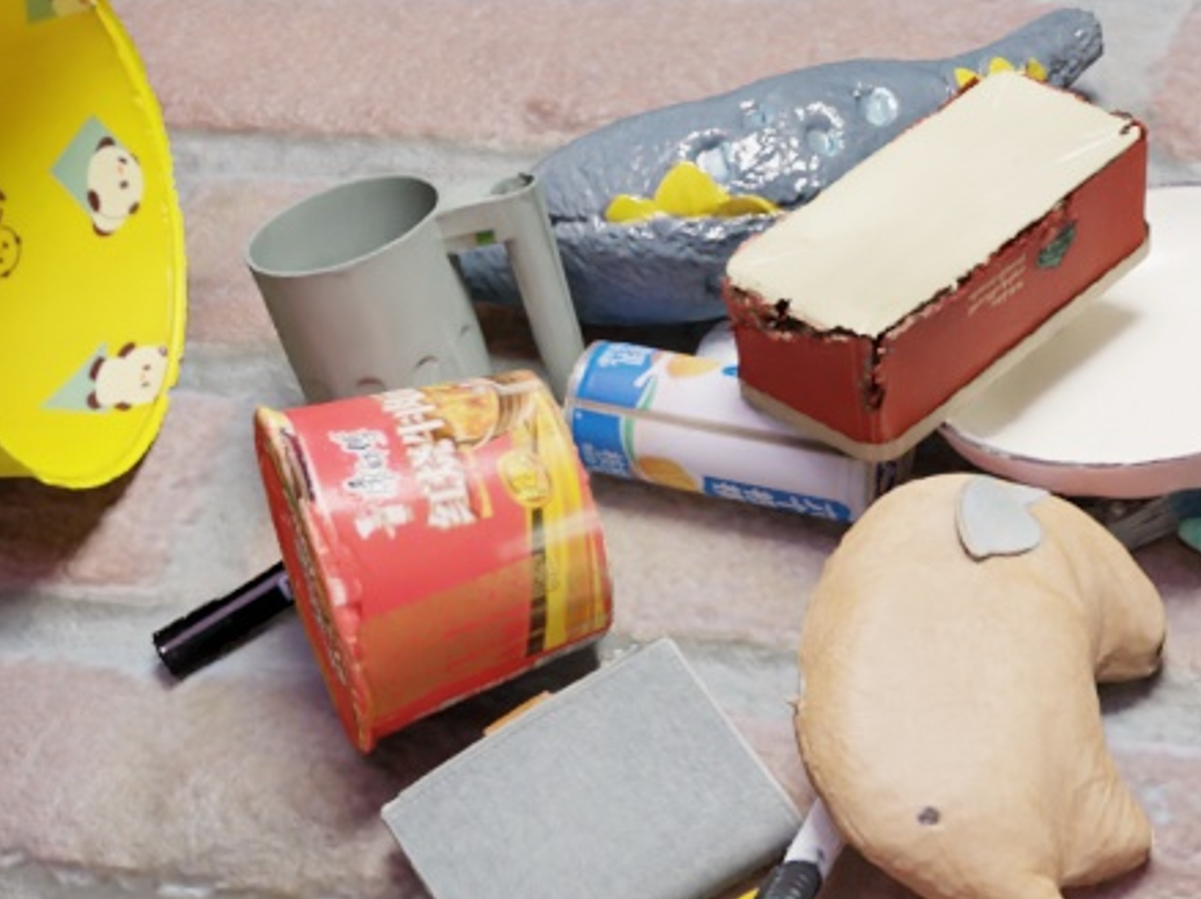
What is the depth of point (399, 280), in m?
0.991
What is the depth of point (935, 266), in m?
0.927
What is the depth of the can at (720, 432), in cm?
101.3
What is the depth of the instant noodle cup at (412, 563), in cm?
96.7
